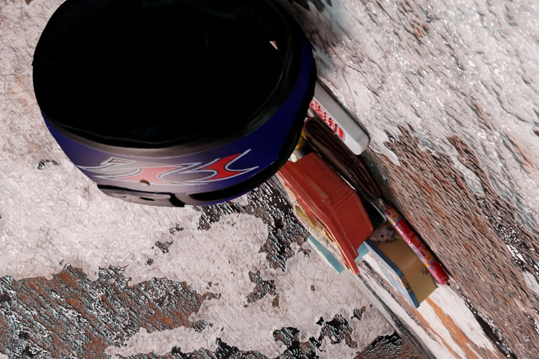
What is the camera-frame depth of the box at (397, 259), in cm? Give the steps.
Edges: (371, 235), (430, 294)
Physical span parallel to the image plane ≈ 13.4 cm
Span in the image = √((430 - 371)² + (294 - 235)²) = 83 px
Focal length ≈ 580 px
Depth = focal length · physical span / span in the image = 580 · 13.4 / 83 = 93.6 cm
